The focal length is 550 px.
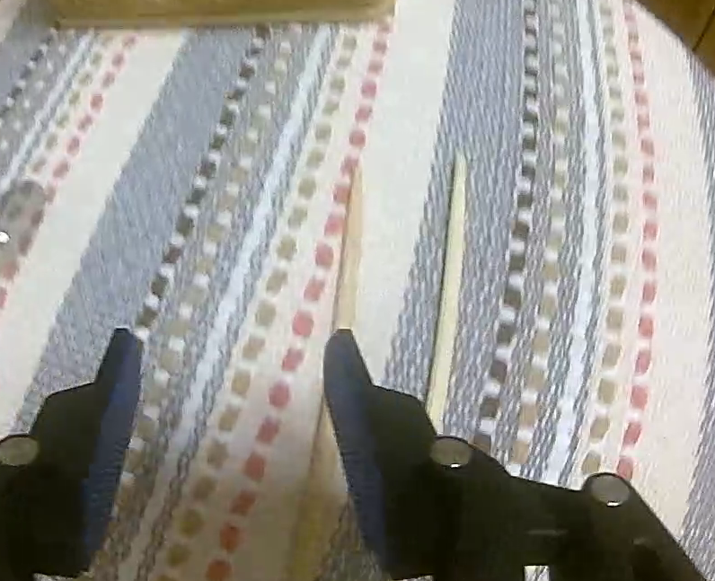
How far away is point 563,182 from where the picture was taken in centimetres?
20.6

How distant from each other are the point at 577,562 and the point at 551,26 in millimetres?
236

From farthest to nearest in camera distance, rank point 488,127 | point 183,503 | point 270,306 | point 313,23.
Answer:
point 313,23, point 488,127, point 270,306, point 183,503

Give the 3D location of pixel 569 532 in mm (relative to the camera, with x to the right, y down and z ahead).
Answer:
(35, 38, 77)

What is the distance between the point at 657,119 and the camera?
214mm

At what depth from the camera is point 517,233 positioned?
20.0 centimetres

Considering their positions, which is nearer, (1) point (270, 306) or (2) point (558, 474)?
(2) point (558, 474)

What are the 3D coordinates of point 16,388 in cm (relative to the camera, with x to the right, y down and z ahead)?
(-13.0, 4.3, 18.4)

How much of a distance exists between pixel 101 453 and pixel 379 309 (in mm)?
124

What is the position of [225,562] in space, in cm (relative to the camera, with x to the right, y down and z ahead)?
(-3.9, 9.2, 16.5)

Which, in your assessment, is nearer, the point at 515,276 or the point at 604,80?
the point at 515,276

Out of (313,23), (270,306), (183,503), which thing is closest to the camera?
(183,503)

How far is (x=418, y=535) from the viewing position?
0.076 metres

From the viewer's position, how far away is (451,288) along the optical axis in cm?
19.3

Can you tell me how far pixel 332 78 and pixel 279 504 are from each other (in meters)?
0.170

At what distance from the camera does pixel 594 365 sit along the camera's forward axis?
183 mm

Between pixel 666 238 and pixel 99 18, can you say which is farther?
pixel 99 18

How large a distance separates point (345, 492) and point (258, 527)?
31 millimetres

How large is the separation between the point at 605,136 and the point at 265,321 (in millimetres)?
158

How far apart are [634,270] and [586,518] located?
0.143 m

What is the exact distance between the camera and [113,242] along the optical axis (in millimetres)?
204

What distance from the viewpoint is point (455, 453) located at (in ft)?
0.283

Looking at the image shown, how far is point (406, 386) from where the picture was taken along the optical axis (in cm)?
18.4
